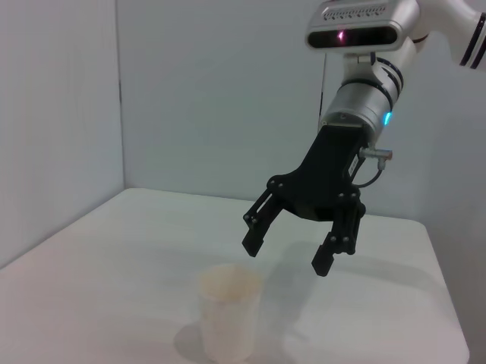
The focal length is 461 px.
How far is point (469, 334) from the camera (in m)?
0.930
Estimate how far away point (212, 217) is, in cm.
84.2
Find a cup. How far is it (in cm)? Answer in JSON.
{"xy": [228, 311], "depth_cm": 44.8}
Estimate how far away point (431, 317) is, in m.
0.573
